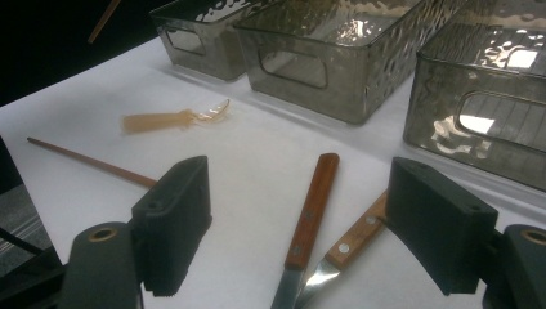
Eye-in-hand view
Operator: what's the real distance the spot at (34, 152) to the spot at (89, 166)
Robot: 9.7 centimetres
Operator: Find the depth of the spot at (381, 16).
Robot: 43.1 centimetres
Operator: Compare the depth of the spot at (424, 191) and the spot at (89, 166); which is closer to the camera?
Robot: the spot at (424, 191)
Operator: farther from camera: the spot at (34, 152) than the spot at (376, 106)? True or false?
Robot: true
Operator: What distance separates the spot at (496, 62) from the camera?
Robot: 29.8 centimetres
